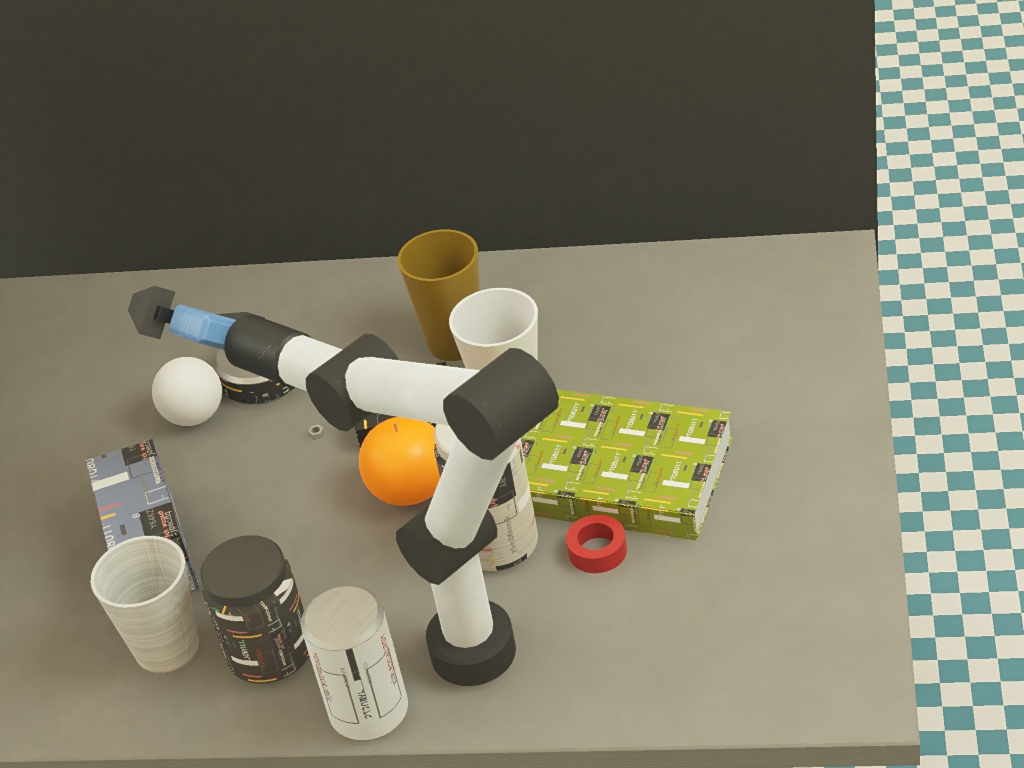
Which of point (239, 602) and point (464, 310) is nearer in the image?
point (239, 602)

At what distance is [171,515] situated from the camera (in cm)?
173.6

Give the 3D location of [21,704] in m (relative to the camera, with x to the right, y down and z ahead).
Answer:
(-0.418, 0.273, 1.699)

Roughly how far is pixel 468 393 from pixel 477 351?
0.472 meters

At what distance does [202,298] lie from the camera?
2.080 metres

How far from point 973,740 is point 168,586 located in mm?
1102

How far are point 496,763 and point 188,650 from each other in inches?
11.48

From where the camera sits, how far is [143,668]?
5.612 ft

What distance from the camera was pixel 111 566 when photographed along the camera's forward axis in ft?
5.527

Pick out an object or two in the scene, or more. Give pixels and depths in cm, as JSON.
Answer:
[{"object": "cup", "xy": [439, 283], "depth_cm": 187.2}, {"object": "ball", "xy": [186, 391], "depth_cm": 188.8}]

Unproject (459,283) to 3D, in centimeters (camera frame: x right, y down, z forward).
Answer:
(-5.0, -9.5, 188.1)

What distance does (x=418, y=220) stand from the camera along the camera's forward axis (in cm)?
223.3

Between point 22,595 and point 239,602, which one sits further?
point 22,595

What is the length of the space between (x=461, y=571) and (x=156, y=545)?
286 mm

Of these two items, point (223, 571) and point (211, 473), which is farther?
point (211, 473)

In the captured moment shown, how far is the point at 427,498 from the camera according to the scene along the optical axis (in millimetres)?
1794

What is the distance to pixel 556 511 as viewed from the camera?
1768 mm

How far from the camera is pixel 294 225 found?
2.252 m
